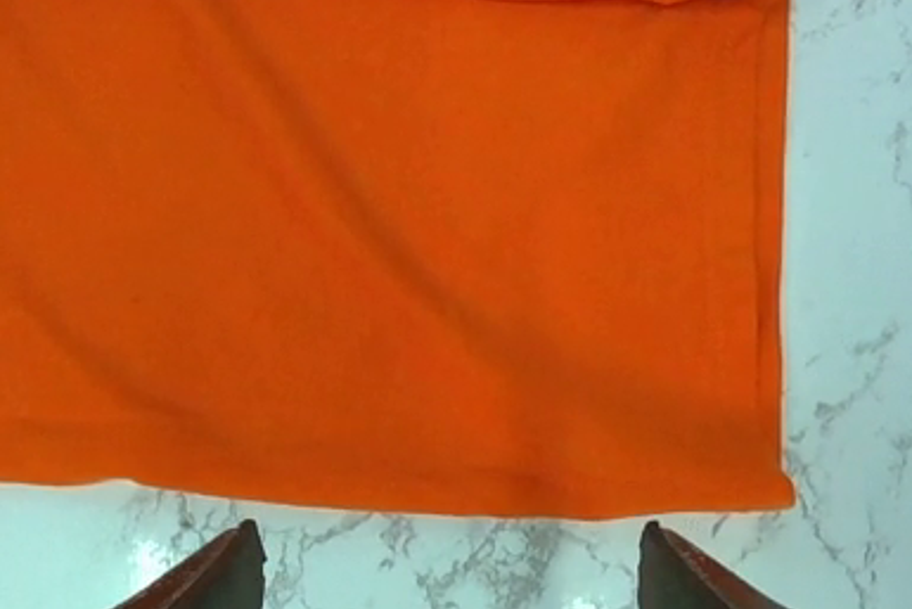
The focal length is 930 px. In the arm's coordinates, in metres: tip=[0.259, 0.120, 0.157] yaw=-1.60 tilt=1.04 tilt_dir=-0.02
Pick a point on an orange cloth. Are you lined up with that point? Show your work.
Orange cloth: pixel (292, 176)
Spot straight below the gripper: (466, 566)
Error right in the picture ≈ -0.056 m
Error up in the picture ≈ 0.127 m
Picture right, in the arm's axes = (cos(yaw), sin(yaw)) = (cos(-1.60), sin(-1.60)) = (-0.029, -1.000)
Picture up, in the arm's axes = (-sin(yaw), cos(yaw)) = (1.000, -0.029)
Move = error right · picture right + error up · picture up = -0.056 · (-0.029, -1.000) + 0.127 · (1.000, -0.029) = (0.129, 0.052) m
New position = tip + move = (0.259, 0.120) + (0.129, 0.052) = (0.388, 0.172) m
Length of the move = √(0.129² + 0.052²) = 0.139 m
Lined up (within 0.02 m)? 0.139 ≥ 0.02, so no
